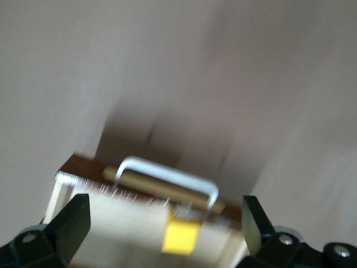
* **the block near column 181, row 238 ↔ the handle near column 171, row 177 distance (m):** 0.103
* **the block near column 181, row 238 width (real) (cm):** 5.4
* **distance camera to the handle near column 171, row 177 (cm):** 43.0
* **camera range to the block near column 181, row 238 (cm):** 42.8
